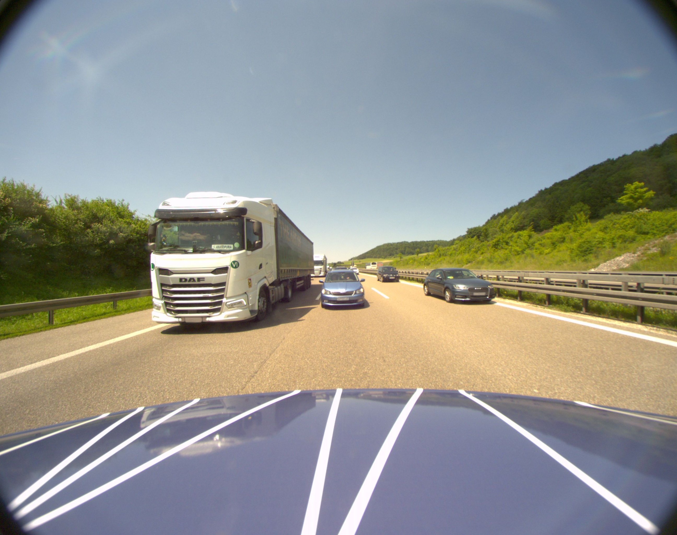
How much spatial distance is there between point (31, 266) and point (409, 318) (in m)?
16.1

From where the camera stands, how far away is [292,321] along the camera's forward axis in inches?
296

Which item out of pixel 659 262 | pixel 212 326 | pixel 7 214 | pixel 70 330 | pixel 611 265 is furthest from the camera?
pixel 611 265

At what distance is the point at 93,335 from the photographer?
652cm

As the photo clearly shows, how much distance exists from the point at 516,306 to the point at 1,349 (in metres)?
15.2

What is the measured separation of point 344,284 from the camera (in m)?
9.50

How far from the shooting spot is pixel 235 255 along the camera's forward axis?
229 inches

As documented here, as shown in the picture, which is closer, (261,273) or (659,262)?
(261,273)

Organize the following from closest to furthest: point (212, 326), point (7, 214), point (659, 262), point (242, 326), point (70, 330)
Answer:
point (212, 326) → point (242, 326) → point (70, 330) → point (7, 214) → point (659, 262)

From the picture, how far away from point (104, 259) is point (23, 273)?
3455 mm

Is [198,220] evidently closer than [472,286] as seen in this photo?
Yes

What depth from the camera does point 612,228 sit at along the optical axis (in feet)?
112

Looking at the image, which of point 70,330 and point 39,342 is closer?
point 39,342

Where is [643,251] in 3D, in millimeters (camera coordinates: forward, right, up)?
(26130, 33356, 2087)

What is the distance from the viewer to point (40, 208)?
1067 centimetres

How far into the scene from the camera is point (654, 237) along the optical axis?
27.9 m

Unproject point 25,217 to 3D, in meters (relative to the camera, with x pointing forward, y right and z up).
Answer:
(10.49, -13.86, 2.33)

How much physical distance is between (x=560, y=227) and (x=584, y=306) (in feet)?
163

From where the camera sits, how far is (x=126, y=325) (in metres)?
7.62

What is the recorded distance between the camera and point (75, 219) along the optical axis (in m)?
12.7

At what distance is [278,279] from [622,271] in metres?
35.0

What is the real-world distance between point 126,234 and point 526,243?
191ft

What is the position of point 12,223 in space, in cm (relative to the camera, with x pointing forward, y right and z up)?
(911, -1253, 179)
